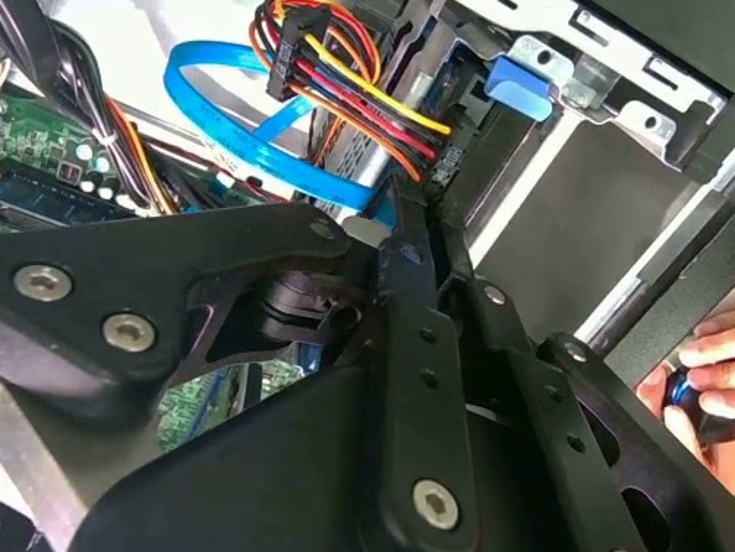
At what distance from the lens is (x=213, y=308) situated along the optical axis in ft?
0.307

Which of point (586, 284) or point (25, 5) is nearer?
point (25, 5)

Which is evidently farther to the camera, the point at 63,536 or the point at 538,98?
the point at 538,98

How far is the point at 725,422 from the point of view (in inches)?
15.26

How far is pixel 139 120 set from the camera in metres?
0.298

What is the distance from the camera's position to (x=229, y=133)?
0.148 metres

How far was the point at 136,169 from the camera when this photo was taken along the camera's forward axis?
0.779 ft

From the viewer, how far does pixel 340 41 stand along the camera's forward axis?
184 mm

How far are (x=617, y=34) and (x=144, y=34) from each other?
0.233 meters

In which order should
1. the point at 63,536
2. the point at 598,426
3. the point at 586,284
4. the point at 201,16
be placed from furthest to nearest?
the point at 201,16 → the point at 586,284 → the point at 598,426 → the point at 63,536

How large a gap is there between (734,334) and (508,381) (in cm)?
35.4

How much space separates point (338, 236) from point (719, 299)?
118mm

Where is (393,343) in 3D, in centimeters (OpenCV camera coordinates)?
(0.4, 1.0, 8.5)

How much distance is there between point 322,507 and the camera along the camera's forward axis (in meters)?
0.066

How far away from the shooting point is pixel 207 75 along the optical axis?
291 mm

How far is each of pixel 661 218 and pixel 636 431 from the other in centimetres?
8.5

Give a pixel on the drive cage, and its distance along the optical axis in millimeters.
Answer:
(599, 63), 141 millimeters

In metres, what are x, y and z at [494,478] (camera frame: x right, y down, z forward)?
(0.017, 0.028, 0.080)
